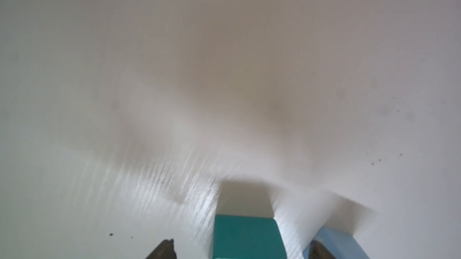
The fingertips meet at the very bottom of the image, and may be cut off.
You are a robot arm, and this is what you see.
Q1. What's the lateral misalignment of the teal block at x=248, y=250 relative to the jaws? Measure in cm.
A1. 0.4 cm to the right

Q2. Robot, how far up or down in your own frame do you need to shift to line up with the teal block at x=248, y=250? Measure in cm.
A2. 0.3 cm down

